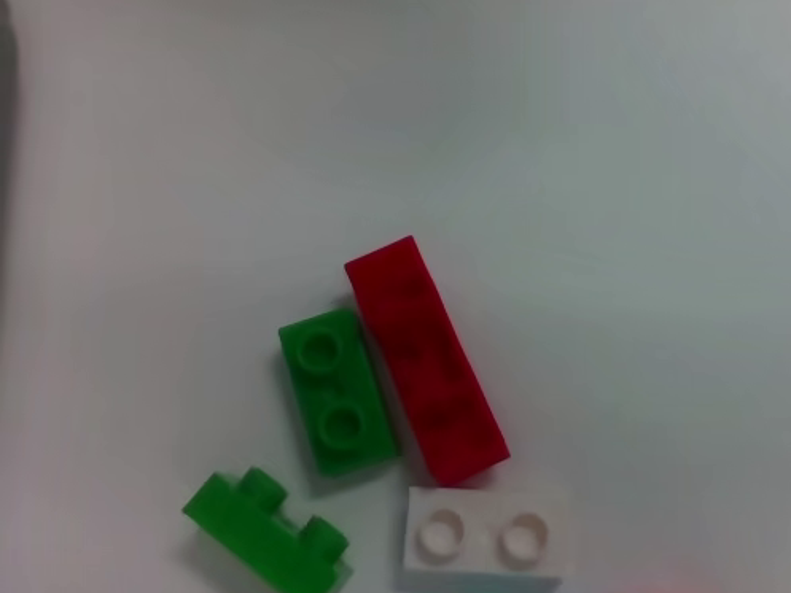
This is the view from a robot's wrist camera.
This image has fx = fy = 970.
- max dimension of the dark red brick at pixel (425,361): 4.8 centimeters.
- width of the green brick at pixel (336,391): 1.6 centimeters.
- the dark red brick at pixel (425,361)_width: 1.4 centimeters.
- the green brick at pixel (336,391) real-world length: 3.0 centimeters.
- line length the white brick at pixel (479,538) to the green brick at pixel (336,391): 3.9 centimeters.
